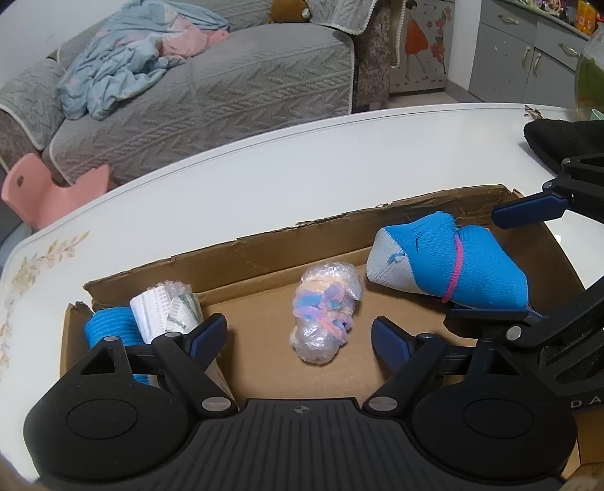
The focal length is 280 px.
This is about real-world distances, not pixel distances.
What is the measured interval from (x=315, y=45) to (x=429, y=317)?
38.15 inches

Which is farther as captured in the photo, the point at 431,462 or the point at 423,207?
the point at 423,207

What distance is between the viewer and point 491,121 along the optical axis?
0.303m

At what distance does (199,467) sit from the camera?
37mm

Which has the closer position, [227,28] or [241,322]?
[241,322]

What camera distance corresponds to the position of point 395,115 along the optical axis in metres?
0.310

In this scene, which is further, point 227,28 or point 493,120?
point 227,28

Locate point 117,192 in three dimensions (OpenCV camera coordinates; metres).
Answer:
(-0.226, -0.078, 0.286)

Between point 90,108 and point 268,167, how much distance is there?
0.920m

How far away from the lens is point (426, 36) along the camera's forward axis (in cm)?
98.3

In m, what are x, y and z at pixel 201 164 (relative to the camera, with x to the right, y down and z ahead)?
(-0.112, -0.101, 0.289)

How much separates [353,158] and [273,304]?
0.554ft

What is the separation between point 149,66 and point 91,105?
248mm

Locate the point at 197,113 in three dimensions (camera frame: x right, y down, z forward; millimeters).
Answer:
(-346, -471, 811)

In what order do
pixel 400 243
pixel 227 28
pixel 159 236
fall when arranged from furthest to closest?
pixel 227 28
pixel 159 236
pixel 400 243

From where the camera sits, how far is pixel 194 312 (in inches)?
6.03

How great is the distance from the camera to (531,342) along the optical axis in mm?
80

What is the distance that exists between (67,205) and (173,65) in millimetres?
623

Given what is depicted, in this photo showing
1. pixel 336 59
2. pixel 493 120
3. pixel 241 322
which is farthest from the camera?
pixel 336 59

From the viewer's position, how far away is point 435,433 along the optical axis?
0.045m

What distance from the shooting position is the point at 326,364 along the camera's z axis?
0.160m

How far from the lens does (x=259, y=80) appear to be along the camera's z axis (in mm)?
798

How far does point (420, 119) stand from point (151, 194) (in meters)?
0.332
